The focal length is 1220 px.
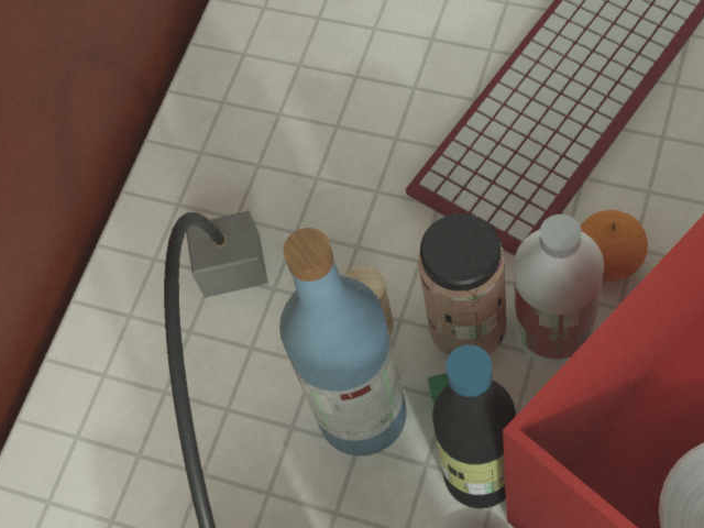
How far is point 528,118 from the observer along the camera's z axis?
1.135 metres

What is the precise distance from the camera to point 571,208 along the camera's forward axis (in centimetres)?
110.2

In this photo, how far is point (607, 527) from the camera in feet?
2.521

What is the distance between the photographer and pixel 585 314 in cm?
95.7

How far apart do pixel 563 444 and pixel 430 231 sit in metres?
0.191

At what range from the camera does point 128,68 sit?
3.841 feet

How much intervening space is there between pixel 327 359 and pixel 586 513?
0.666ft

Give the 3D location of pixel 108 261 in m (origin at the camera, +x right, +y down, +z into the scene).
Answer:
(-0.227, -0.003, 1.137)

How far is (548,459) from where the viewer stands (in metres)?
0.774

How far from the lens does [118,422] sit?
1062 millimetres

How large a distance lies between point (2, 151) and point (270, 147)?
0.273 meters

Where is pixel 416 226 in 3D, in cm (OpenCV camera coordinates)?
(5.9, -3.5, 111.3)

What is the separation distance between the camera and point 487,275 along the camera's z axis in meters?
0.921

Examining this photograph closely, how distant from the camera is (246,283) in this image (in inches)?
43.13

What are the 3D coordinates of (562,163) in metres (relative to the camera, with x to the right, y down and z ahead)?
(0.191, -0.091, 1.105)

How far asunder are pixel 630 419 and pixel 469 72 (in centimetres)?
38.0

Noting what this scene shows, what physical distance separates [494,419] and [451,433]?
1.31 inches

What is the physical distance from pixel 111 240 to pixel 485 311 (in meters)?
0.383
